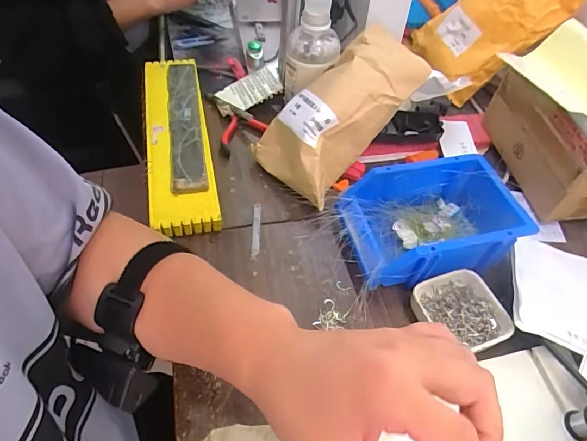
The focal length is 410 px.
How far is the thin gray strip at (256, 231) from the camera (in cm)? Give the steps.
Endpoints: (257, 203), (255, 258)
Real size: about 6.7 cm
Apparent size = sqrt((257 - 255)^2 + (258 - 203)^2) = 55 px
Depth = focal length * real size / apparent size = 410 * 6.7 / 55 = 49.9 cm
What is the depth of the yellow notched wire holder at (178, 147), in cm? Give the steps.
Endpoints: (162, 61), (187, 235)
Real size: about 25.2 cm
Apparent size = sqrt((187 - 162)^2 + (235 - 61)^2) = 176 px
Depth = focal length * real size / apparent size = 410 * 25.2 / 176 = 58.7 cm
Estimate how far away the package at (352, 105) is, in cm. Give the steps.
Endpoints: (396, 38), (281, 182)
Real size: about 23.3 cm
Apparent size = sqrt((396 - 281)^2 + (182 - 38)^2) = 184 px
Depth = focal length * real size / apparent size = 410 * 23.3 / 184 = 51.9 cm
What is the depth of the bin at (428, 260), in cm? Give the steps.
Endpoints: (359, 264), (536, 223)
Real size: about 20.6 cm
Apparent size = sqrt((536 - 359)^2 + (264 - 223)^2) = 182 px
Depth = focal length * real size / apparent size = 410 * 20.6 / 182 = 46.4 cm
